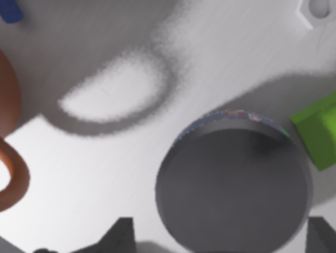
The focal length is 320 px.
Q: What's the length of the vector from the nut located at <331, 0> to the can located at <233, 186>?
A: 10.5cm.
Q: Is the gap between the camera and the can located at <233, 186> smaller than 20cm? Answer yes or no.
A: Yes.
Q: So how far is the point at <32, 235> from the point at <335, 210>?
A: 20.2cm.
